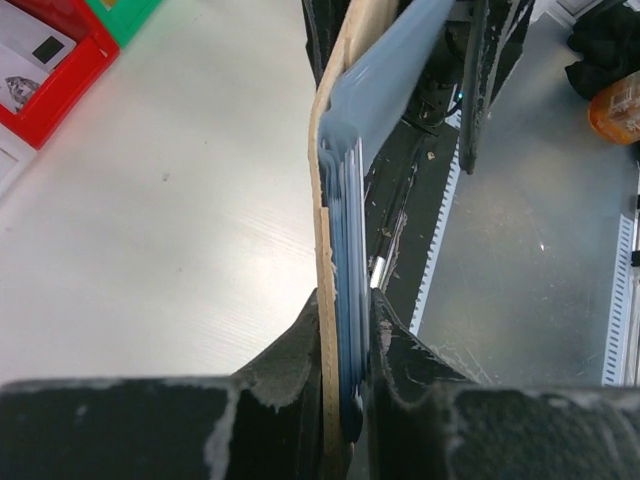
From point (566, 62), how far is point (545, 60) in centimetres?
5.4

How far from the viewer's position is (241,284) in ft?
1.457

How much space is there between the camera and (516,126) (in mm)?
636

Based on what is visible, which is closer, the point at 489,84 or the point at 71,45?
the point at 489,84

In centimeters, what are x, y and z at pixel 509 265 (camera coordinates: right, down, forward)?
(26.3, 3.5, 58.0)

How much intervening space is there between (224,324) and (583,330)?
1.717 feet

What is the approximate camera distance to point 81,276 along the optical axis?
15.51 inches

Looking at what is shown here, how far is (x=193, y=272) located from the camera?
42.8 cm

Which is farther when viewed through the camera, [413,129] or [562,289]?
[562,289]

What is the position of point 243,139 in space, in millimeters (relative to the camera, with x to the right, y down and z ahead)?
(-81, -107, 471)

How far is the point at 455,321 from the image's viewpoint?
0.530 metres

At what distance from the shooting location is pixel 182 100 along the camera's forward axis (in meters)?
0.454

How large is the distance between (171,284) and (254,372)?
0.363m

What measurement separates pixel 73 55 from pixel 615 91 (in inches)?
29.26

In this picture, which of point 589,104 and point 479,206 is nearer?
point 479,206

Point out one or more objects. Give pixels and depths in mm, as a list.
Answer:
- red bin (74, 82): 385 mm

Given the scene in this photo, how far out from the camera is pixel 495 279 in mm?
566

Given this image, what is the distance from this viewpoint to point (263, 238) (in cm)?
46.0
